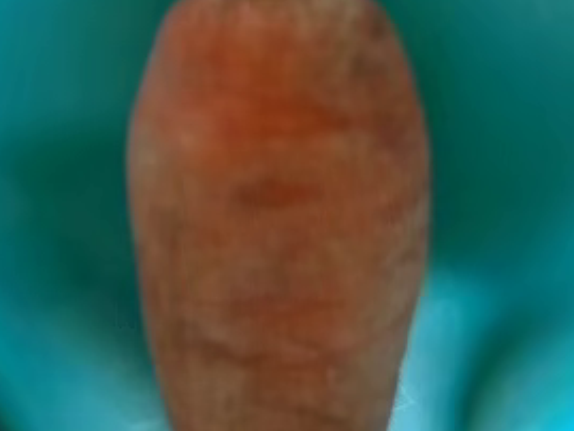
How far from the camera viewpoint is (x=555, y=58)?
0.078 metres

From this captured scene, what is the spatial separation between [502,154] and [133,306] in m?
0.052

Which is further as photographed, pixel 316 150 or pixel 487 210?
pixel 487 210

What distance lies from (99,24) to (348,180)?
0.116 feet

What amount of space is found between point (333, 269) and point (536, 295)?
3.7cm

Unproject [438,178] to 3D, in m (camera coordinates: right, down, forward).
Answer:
(0.018, -0.004, 0.084)

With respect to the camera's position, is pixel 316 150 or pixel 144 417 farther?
pixel 144 417

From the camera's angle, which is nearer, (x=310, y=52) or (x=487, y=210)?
(x=310, y=52)

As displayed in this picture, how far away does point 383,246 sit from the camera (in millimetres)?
69

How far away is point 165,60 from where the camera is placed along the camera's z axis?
6.6cm

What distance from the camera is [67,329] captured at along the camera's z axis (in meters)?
0.097

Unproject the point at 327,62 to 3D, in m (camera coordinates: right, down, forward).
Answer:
(0.004, -0.014, 0.063)

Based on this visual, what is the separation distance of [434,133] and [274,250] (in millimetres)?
28

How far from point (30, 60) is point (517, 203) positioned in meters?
0.060

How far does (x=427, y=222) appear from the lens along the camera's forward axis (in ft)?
0.255

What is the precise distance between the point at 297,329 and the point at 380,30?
1.19 inches

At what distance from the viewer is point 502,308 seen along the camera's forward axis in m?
0.091

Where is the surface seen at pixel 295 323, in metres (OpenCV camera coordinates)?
(0.001, 0.011, 0.069)

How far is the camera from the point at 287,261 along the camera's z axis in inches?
2.58

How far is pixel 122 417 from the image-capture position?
103 millimetres

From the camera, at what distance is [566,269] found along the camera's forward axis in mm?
88
